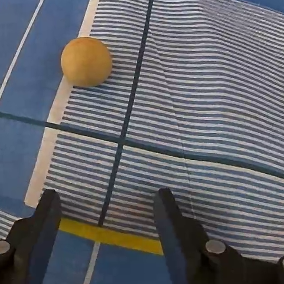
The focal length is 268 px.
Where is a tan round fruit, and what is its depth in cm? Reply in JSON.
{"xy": [86, 61], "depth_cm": 12.7}
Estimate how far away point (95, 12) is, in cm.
15.6
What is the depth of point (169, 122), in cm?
12.9
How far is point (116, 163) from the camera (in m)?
0.127
